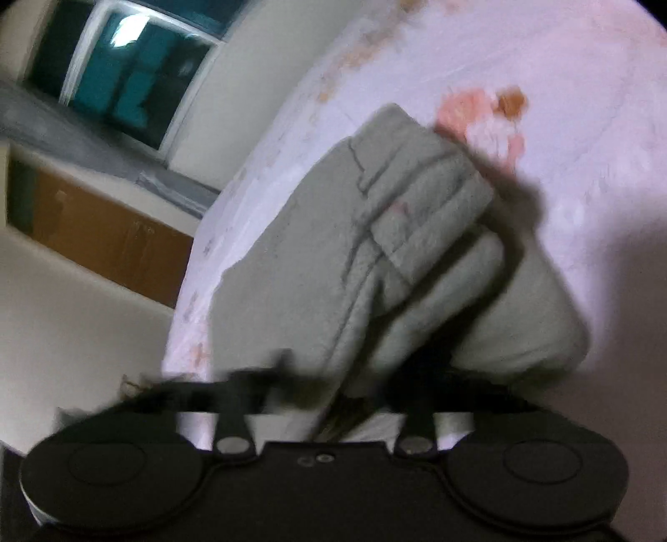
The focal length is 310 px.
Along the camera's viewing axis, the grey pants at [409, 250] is 9.7 cm out.
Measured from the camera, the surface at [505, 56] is 14.3 cm away.
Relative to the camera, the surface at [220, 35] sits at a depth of 118.0 cm.
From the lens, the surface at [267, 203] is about 47.5 cm away.
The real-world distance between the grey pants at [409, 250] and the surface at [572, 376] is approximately 7.2 cm.
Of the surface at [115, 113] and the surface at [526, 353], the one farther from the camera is the surface at [115, 113].
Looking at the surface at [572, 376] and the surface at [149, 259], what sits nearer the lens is the surface at [572, 376].
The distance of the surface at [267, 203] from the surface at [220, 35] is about 148.5 cm.
